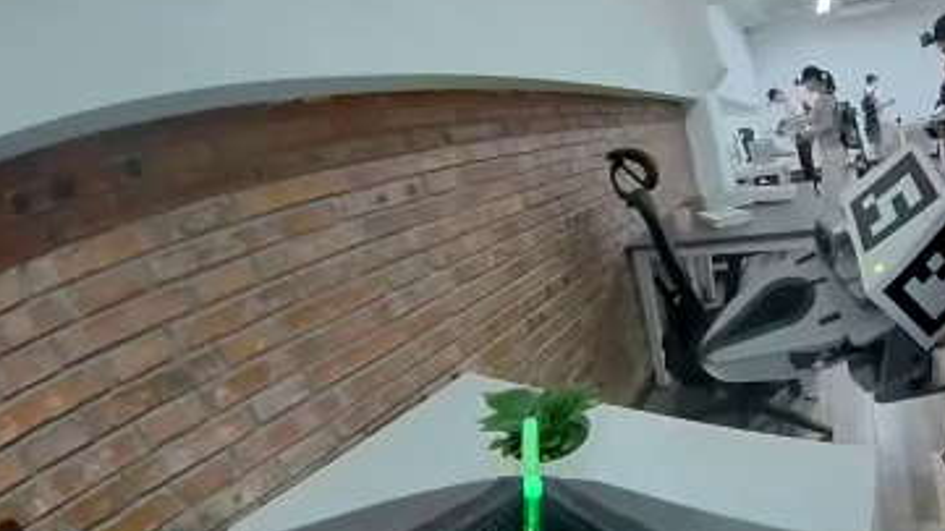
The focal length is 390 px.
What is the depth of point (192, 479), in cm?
50.9
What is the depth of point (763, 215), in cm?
155.1
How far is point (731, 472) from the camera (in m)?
0.432
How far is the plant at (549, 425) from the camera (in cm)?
47.4
